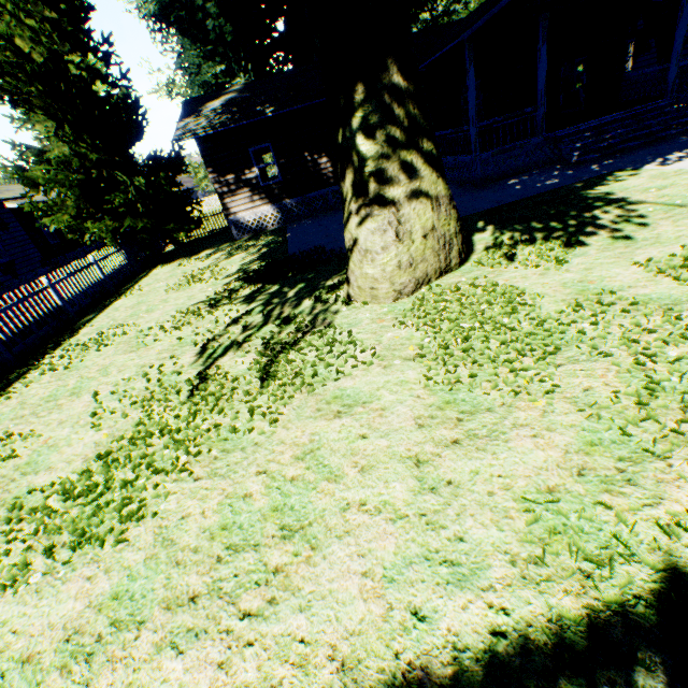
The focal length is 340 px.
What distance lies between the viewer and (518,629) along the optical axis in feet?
6.38

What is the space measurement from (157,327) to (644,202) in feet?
36.5

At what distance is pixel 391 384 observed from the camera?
163 inches

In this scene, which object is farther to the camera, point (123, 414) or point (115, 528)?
point (123, 414)

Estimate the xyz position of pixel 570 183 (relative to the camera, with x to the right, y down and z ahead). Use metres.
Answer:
(6.59, -4.68, 10.02)

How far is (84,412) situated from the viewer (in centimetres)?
554

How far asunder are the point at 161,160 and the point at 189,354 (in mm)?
13406

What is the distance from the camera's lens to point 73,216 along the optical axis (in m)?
14.8

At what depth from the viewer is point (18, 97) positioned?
40.9 ft

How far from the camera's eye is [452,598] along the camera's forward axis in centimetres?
215

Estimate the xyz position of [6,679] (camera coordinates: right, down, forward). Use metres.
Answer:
(-2.36, 2.35, 2.40)

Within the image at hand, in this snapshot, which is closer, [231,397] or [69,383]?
[231,397]

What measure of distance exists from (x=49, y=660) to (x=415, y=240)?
6.42m

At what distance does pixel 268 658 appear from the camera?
6.98 ft

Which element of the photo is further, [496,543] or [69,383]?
[69,383]

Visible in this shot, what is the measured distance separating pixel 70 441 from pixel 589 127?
57.2ft

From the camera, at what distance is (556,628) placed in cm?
191

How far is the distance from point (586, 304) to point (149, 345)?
7910mm

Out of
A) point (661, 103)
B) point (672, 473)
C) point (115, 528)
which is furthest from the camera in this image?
point (661, 103)

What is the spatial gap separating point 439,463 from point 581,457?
110cm

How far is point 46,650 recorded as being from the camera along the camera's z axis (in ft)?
8.21

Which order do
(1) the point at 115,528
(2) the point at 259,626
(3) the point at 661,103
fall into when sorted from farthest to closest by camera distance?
1. (3) the point at 661,103
2. (1) the point at 115,528
3. (2) the point at 259,626

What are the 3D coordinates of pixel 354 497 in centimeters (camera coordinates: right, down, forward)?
(9, 131, 294)
